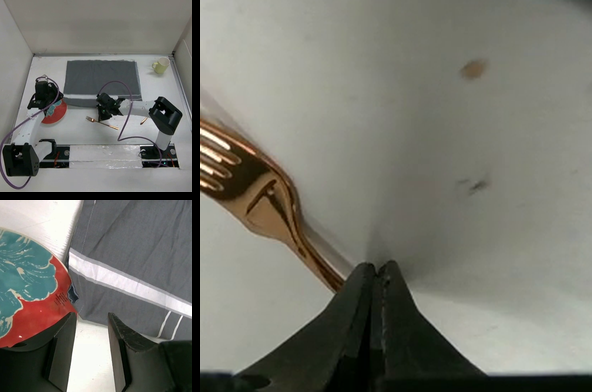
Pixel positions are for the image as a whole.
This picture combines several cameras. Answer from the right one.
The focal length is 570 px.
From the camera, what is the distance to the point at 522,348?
0.478 feet

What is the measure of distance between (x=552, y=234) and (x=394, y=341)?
0.170 ft

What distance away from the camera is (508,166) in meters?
0.123

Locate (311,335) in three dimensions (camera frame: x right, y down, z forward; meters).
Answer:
(-0.014, 0.024, 0.095)

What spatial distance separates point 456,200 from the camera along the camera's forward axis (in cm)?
13.1

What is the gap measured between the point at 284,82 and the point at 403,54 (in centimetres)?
3.1

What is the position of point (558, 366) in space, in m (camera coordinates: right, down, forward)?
(0.042, 0.044, 0.144)

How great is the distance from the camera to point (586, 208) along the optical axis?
12.1 cm

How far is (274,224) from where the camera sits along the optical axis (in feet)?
0.508

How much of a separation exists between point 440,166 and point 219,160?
62 millimetres

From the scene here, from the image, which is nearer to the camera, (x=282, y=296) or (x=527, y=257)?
(x=527, y=257)

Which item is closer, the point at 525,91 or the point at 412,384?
the point at 412,384

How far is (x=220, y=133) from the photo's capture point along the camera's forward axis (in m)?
0.148

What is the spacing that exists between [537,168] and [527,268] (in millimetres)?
26

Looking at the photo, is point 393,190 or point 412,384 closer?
point 412,384

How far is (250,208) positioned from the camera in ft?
0.511

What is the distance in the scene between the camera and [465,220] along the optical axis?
133mm
